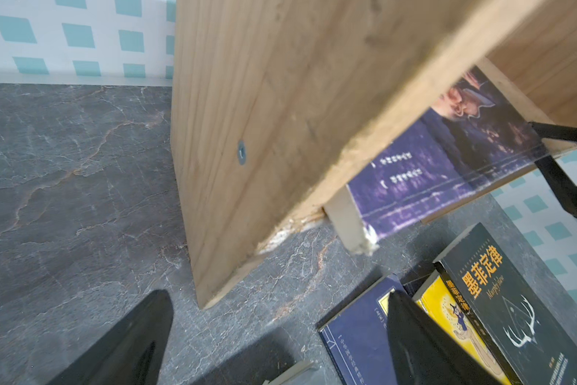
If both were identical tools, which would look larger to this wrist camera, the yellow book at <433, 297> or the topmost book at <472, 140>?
The topmost book.
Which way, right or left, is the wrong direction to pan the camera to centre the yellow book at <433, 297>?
Left.
